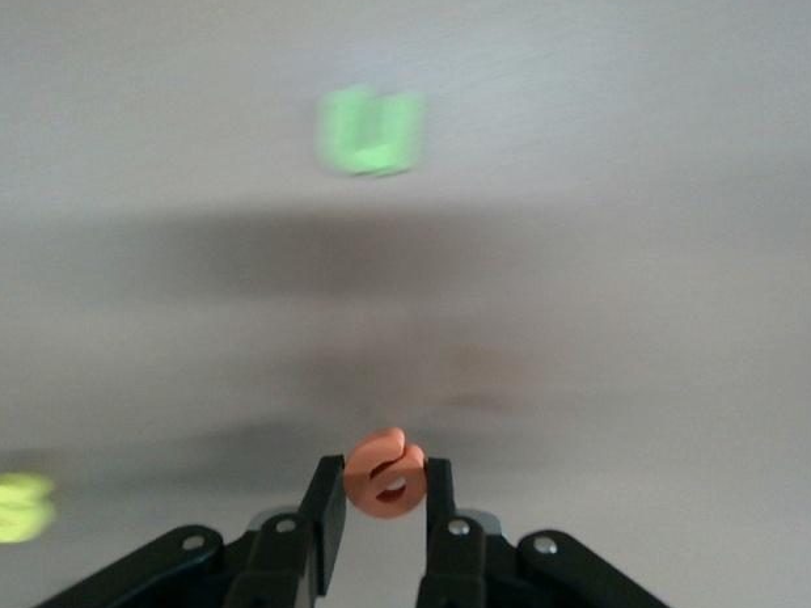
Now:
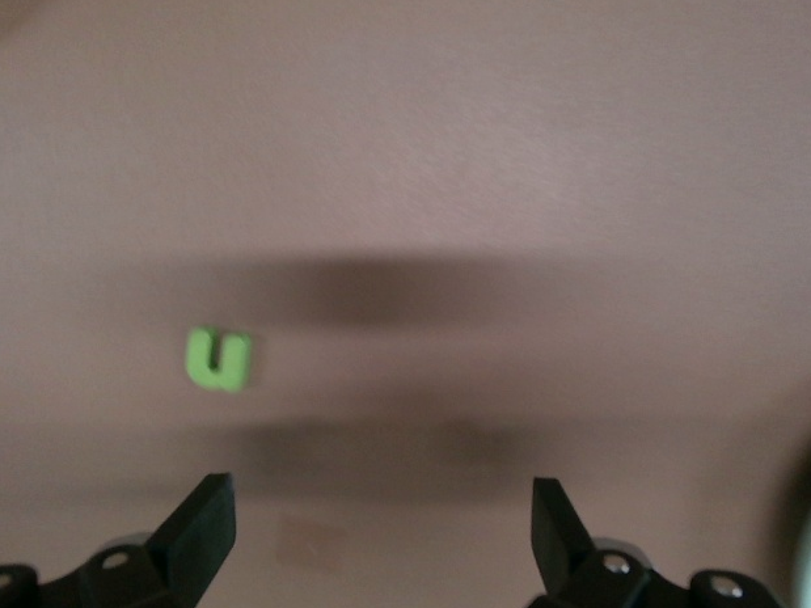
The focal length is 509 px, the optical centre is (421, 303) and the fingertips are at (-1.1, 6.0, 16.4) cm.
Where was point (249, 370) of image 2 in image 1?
[415, 138]
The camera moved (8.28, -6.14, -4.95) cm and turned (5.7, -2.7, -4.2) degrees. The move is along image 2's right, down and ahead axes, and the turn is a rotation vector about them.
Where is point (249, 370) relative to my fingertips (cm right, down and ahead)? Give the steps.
Same point in image 1: (415, 138)
Lens distortion: small
Corrected for the turn = (415, 138) rotated by (-5.7, 2.7, 4.2) degrees = (449, 193)
Disparity in x = 449 - 249 = 200 px
Pixels from centre = 449 - 421 = 28 px
Depth = (focal length * move right - pixels from centre * move ahead) / disparity = (509 * 8.28 - 28 * (-4.95)) / 200 = (4214.52 - (-138.6)) / 200 = 4353.12 / 200 = 21.8 cm
Right of the camera = (x - centre x) * depth / focal length = (249 - 421) * 21.8 / 509 = -7.4 cm
Down from the camera = (y - centre y) * depth / focal length = (370 - 303) * 21.8 / 509 = 2.9 cm
From the fingertips = (right, down, depth) - fingertips = (-7.4, 2.9, 21.8) - (-1.1, 6.0, 16.4) = (-6.3, -3.1, 5.4) cm
Would the fingertips close on that exact spot? no
